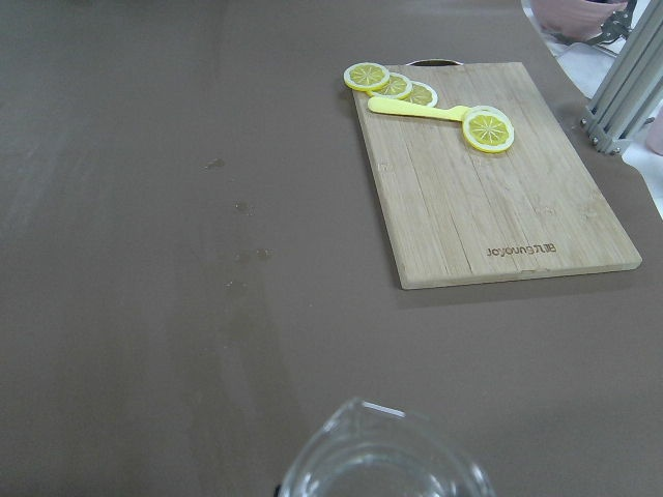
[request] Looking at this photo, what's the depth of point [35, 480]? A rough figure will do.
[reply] 0.33 m
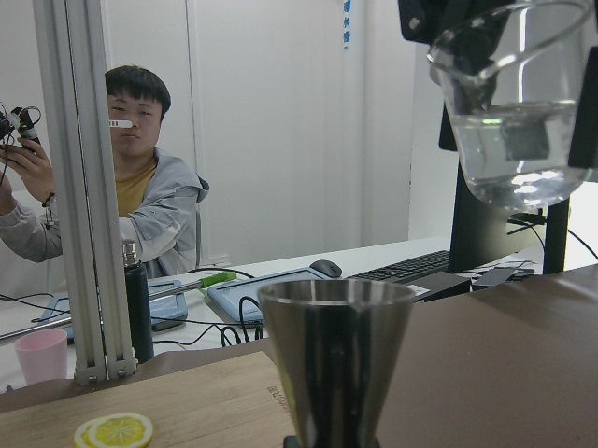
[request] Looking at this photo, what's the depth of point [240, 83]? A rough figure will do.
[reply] 2.49 m
